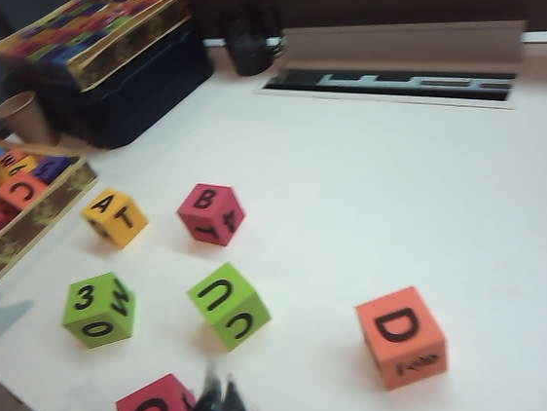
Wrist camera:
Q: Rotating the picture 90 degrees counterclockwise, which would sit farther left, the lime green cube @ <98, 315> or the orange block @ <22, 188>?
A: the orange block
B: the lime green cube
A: A
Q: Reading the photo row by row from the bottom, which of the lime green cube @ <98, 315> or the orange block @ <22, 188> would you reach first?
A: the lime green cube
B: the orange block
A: A
